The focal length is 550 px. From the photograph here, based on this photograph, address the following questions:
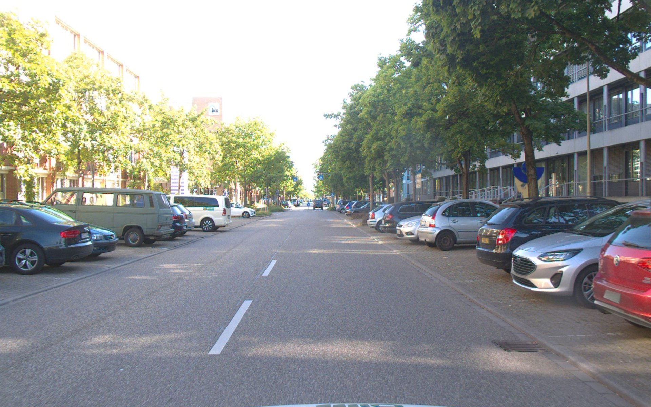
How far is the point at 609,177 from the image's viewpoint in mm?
33051

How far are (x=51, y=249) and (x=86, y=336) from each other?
247 inches

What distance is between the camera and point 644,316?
548 cm

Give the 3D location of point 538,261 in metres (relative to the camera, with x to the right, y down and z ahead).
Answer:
(3.07, 0.86, 8.11)

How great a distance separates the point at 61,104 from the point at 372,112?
52.8ft

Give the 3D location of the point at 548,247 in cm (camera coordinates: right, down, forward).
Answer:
(314, 65, 791)

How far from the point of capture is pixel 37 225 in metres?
11.9

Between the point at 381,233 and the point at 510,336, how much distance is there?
18.9 m

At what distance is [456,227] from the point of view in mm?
17129

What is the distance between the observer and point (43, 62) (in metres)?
19.7

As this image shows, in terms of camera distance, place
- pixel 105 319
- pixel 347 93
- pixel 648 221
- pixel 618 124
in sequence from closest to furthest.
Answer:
pixel 648 221 → pixel 105 319 → pixel 618 124 → pixel 347 93

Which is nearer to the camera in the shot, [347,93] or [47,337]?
[47,337]

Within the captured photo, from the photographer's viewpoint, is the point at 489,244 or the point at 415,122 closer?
the point at 489,244

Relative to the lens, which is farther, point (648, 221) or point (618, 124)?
point (618, 124)

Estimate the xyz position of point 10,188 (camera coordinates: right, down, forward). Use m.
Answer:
(-18.56, -0.68, 31.68)

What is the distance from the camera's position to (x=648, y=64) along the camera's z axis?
28.8 m

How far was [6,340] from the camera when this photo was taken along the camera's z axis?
632 cm

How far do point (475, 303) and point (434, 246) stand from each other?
9.63m

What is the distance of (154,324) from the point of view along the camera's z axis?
7.06 m

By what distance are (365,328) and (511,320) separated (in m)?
2.07

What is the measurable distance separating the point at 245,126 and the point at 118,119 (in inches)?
1228

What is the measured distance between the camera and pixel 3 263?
1049 centimetres

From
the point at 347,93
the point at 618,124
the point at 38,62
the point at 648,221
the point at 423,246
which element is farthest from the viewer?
the point at 347,93
